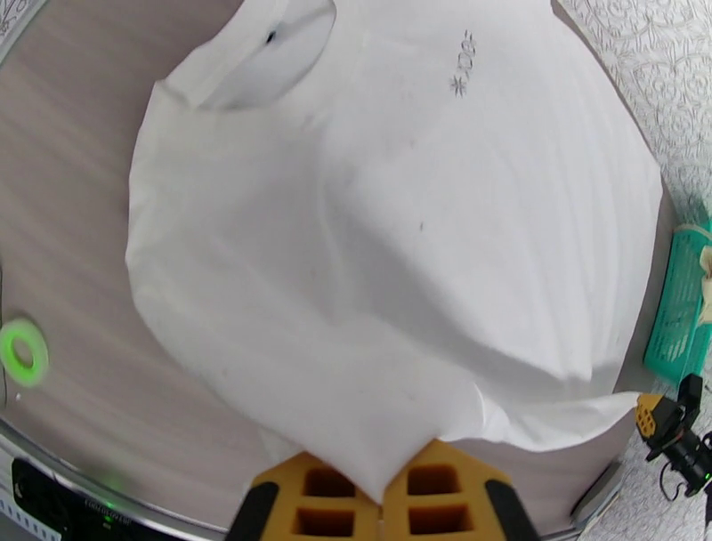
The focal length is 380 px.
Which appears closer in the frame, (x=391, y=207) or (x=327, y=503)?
(x=327, y=503)

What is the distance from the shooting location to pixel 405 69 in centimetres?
27.5

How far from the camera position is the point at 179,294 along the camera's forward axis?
0.208 meters

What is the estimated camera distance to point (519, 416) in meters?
0.336

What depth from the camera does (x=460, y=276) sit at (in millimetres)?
313

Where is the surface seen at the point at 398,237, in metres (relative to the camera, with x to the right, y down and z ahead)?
(0.024, -0.020, 0.281)

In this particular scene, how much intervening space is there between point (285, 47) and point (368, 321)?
210mm

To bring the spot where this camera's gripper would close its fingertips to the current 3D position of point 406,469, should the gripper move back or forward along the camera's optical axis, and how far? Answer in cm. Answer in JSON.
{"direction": "back", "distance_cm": 2.3}

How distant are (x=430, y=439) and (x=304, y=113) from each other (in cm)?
22.5

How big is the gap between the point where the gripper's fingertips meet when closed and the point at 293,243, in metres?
0.175

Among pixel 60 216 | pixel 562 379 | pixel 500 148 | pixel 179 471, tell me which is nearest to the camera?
pixel 60 216

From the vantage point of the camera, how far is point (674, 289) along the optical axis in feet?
1.698

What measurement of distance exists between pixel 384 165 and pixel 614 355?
0.490m

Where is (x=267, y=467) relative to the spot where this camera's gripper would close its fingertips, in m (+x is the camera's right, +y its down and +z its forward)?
(-0.078, 0.106, 0.155)

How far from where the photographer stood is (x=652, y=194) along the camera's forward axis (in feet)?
1.646

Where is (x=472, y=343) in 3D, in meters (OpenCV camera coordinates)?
(0.096, 0.072, 0.325)

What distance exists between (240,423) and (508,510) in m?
0.228

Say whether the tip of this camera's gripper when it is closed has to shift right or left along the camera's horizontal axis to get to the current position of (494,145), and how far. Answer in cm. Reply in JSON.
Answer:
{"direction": "right", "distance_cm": 11.7}

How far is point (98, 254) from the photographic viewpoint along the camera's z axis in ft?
0.611

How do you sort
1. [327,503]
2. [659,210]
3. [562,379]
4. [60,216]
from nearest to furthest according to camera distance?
[327,503] → [60,216] → [562,379] → [659,210]

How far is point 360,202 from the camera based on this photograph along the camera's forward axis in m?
0.266

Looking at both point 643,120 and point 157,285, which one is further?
point 643,120

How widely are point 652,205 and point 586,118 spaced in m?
0.259

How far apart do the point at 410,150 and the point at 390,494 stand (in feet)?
0.853

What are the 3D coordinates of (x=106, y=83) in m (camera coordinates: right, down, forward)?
(-0.172, -0.119, 0.175)

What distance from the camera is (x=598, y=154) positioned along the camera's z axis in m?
0.417

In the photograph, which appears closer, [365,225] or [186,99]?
[186,99]
